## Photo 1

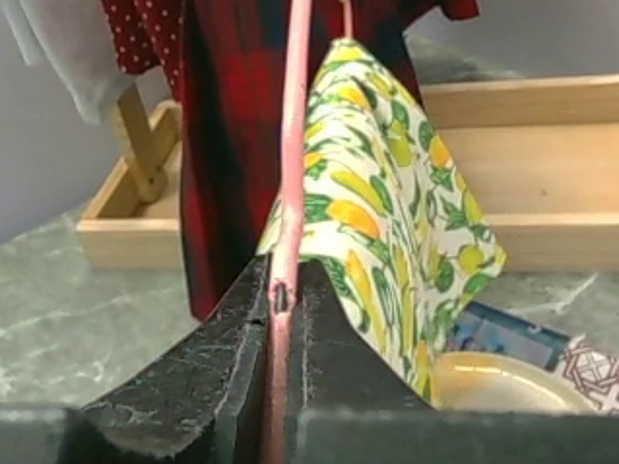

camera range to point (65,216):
0.851 m
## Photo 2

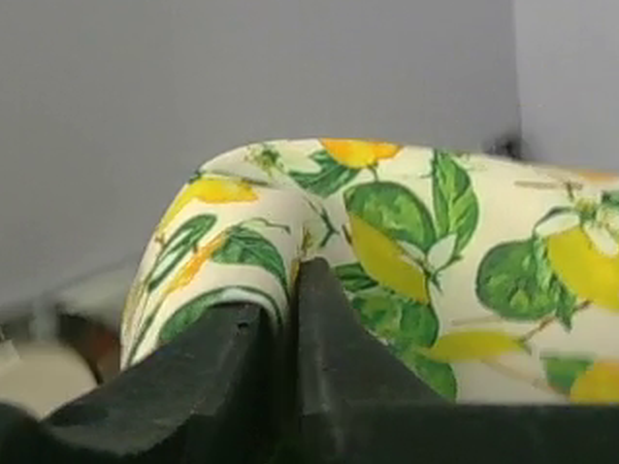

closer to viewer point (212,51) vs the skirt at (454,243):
the skirt at (454,243)
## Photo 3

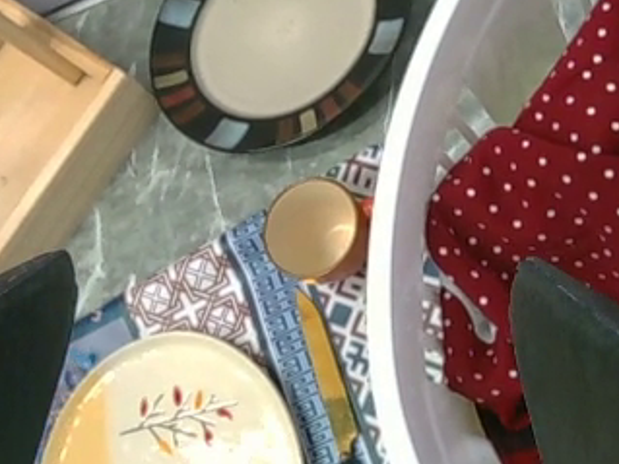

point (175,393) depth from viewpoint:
0.527 m
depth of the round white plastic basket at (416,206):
0.346 m
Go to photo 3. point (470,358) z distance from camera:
0.339 m
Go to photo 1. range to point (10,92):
0.792 m
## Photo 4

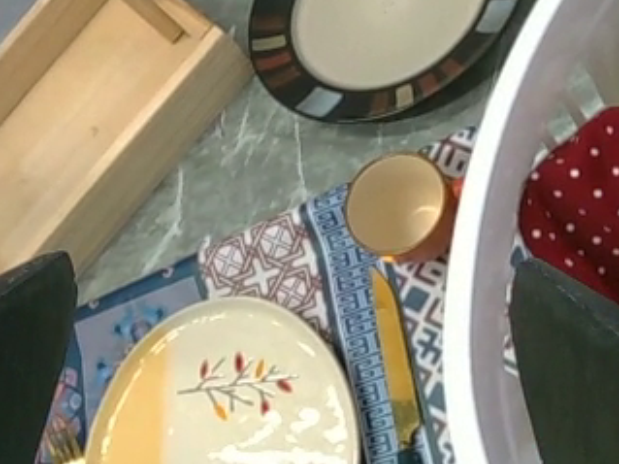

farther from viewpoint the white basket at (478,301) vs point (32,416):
the white basket at (478,301)
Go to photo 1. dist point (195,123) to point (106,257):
0.254 m
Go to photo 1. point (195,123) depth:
0.545 m
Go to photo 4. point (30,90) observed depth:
0.741 m
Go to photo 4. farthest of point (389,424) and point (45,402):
point (389,424)
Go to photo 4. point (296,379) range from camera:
0.485 m
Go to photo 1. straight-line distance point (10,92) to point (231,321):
0.765 m
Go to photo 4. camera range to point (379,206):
0.449 m
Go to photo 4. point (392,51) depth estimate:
0.540 m
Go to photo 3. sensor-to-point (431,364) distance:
0.345 m
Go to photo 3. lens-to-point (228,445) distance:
0.498 m
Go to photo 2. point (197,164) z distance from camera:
0.632 m
